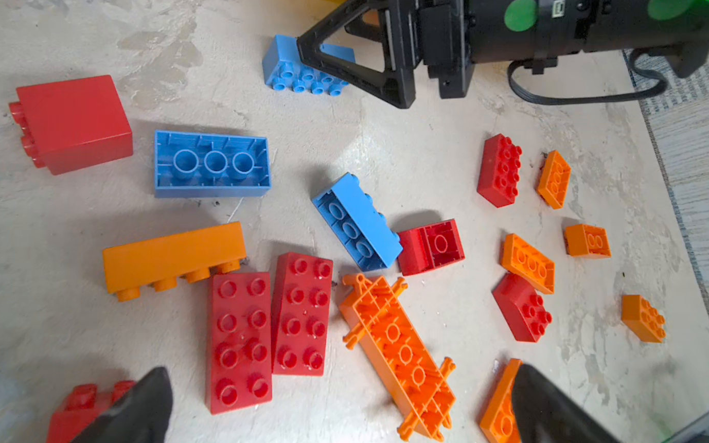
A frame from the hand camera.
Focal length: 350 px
Q1. Pixel x=336, y=193 is how far from the camera?
A1. 224 millimetres.

Q2. distance from pixel x=601, y=289 to pixel x=327, y=297?
A2. 369 millimetres.

Q3. Pixel x=202, y=341 — depth?
A3. 197 millimetres.

